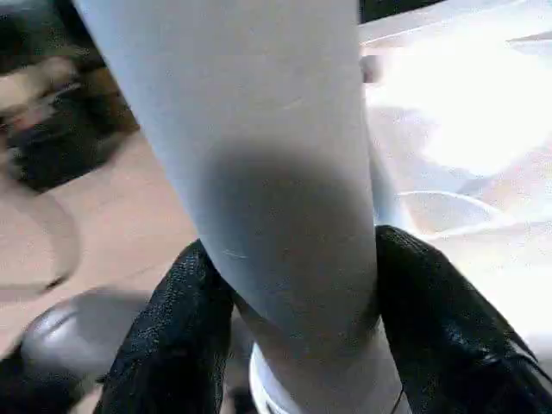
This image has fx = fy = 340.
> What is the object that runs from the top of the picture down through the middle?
It is a smooth, pale grey, tube-like object.
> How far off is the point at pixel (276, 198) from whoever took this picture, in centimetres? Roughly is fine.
6
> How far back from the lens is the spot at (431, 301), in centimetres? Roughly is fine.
7
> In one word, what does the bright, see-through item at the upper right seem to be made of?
Plastic.
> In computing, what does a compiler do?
A compiler translates source code written in a programming language into another form, such as machine code, that a computer can run.
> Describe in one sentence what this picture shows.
Two black gripper fingers are on either side of a smooth, pale grey cylindrical object, with a blurry cluttered surface and a bright, shiny area behind it.
